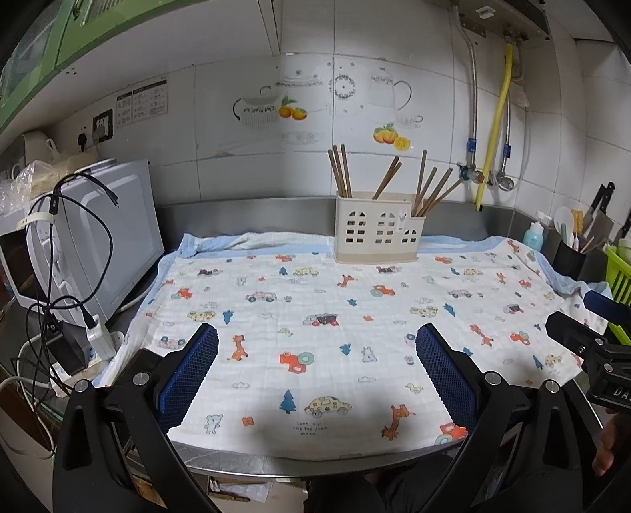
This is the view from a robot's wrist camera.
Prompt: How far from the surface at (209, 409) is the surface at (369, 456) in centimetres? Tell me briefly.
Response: Approximately 18.3 cm.

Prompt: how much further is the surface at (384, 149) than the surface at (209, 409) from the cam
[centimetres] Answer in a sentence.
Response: The surface at (384, 149) is farther by 33.0 cm.

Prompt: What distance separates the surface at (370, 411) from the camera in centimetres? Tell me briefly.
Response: Maybe 23.3 cm.

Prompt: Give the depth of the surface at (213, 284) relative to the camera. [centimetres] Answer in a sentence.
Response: The camera is 44.6 cm from the surface at (213, 284).

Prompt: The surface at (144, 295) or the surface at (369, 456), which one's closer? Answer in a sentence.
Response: The surface at (369, 456) is closest.

